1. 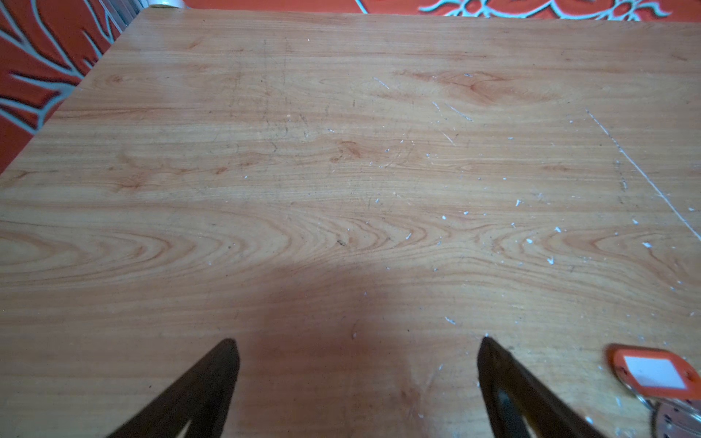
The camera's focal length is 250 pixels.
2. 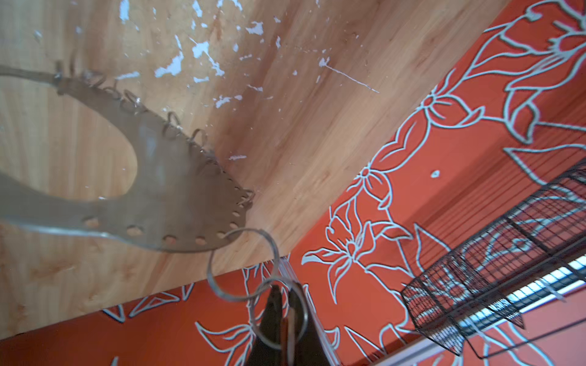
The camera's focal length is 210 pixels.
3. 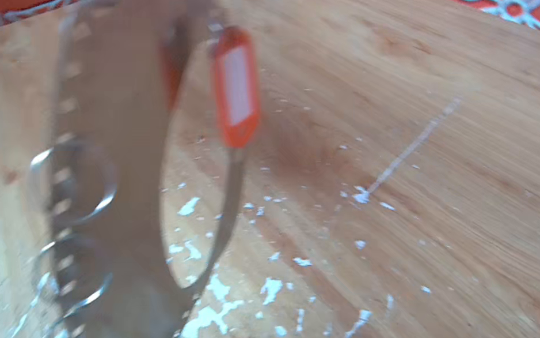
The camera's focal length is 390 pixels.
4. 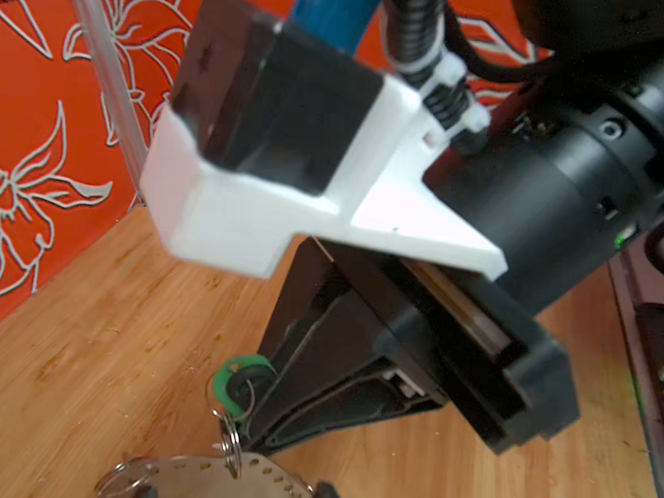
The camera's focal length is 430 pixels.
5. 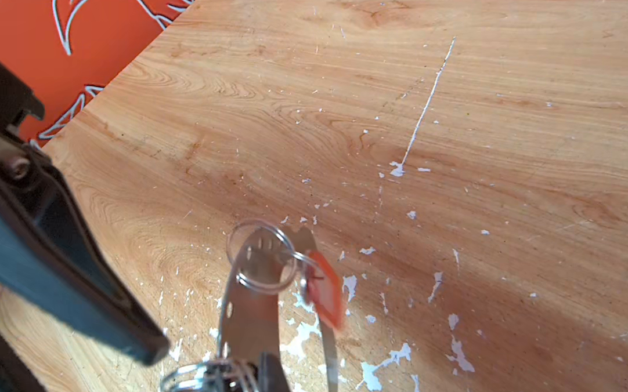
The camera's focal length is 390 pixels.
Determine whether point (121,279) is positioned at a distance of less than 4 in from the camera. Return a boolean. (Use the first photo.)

False

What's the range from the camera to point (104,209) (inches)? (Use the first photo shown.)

About 7.6 in from the camera.

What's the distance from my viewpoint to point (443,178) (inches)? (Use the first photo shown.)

It's about 8.4 in away.

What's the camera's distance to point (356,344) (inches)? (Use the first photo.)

5.9 in.

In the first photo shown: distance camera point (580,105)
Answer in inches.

Depth: 10.3 in.

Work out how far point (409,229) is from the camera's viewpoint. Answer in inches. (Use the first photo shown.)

Around 7.4 in.

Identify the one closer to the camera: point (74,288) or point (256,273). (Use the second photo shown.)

It looks like point (74,288) is nearer.

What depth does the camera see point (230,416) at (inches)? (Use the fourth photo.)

Roughly 6.1 in from the viewpoint.

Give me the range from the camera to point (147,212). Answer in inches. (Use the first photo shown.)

7.6 in, roughly.

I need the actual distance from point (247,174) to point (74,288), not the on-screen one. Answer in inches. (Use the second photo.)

I'd say 12.4 in.

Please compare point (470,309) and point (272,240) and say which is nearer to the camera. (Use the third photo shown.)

Point (470,309), I think.

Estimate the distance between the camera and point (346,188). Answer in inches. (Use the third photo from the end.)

12.9 in from the camera.

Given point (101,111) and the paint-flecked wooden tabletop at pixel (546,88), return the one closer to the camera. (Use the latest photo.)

The paint-flecked wooden tabletop at pixel (546,88), I think.

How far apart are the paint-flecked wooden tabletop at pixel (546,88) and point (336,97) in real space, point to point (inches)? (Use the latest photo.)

Best guess: 7.4 in.

